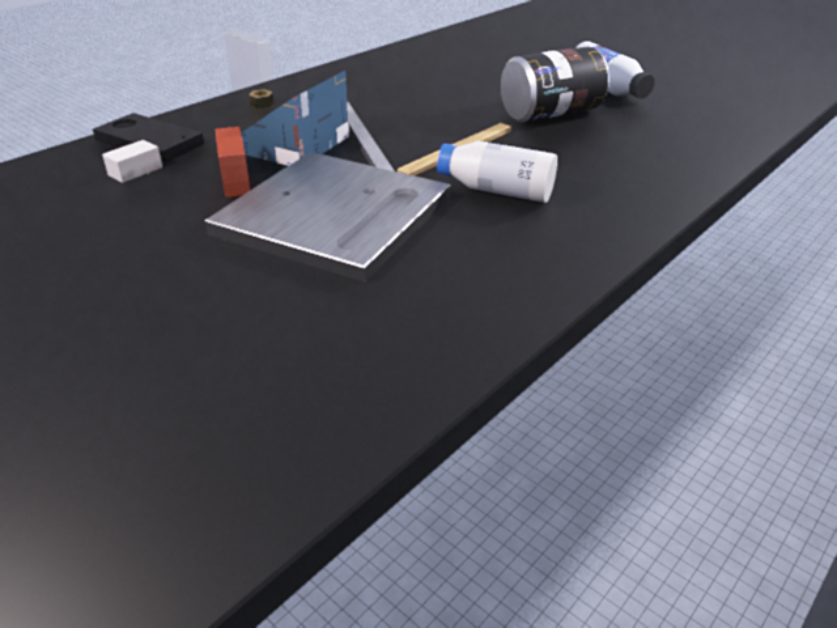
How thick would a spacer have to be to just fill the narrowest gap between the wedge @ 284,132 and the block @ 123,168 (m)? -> 0.069 metres
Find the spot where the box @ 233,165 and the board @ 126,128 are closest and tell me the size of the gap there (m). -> 0.061 metres
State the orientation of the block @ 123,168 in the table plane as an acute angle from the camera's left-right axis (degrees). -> 51 deg
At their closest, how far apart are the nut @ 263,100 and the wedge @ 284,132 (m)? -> 0.040 metres
